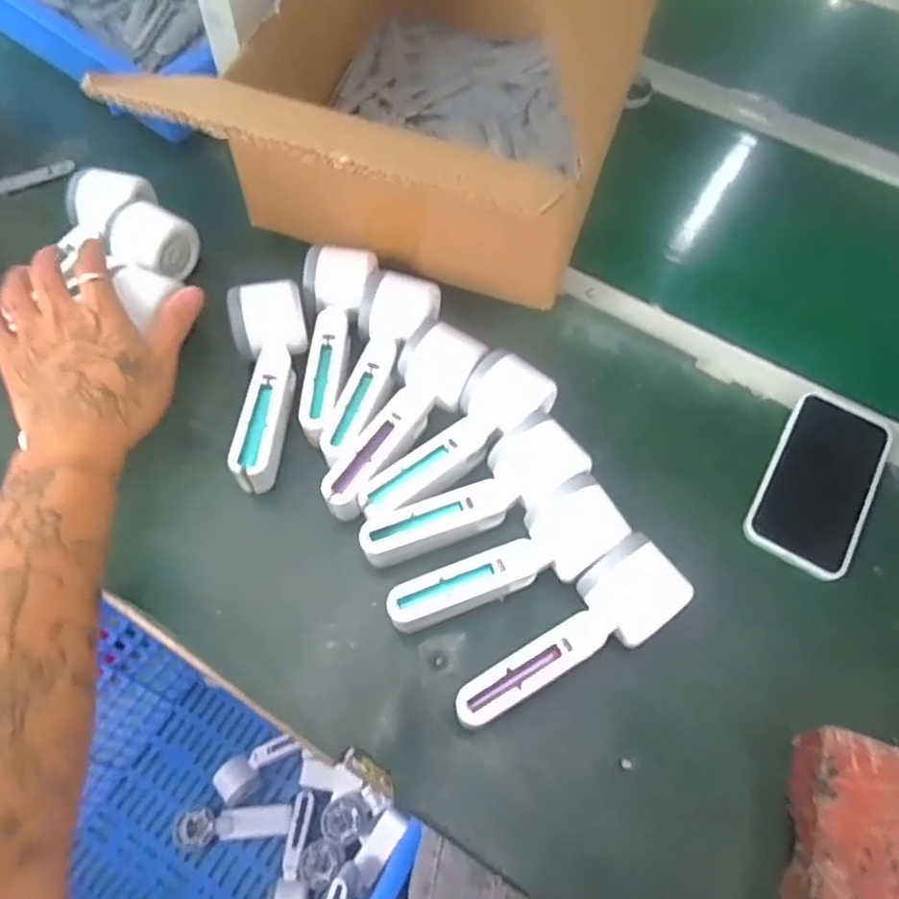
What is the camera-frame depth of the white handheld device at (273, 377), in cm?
49.7
